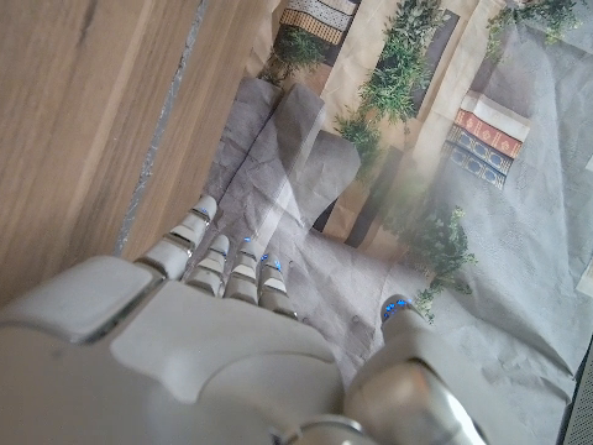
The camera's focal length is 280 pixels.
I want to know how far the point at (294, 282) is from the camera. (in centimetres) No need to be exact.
about 51 cm
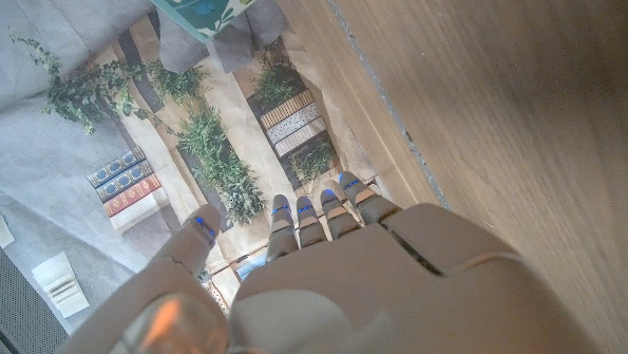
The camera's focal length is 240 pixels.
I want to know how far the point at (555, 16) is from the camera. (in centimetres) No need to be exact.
about 8 cm
